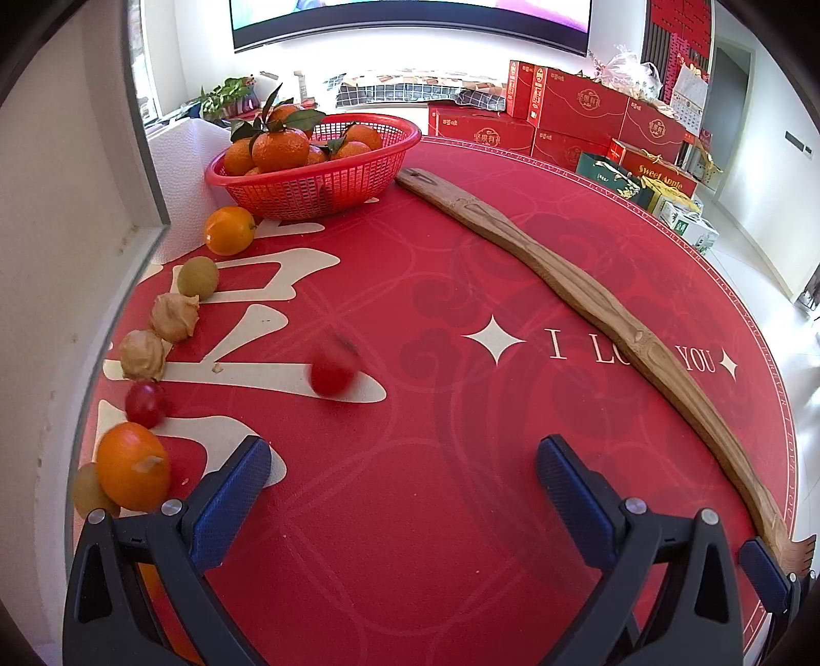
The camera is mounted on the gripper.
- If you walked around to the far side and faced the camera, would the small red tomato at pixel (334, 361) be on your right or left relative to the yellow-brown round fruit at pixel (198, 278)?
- left
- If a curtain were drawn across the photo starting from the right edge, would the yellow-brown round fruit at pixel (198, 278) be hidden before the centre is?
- no
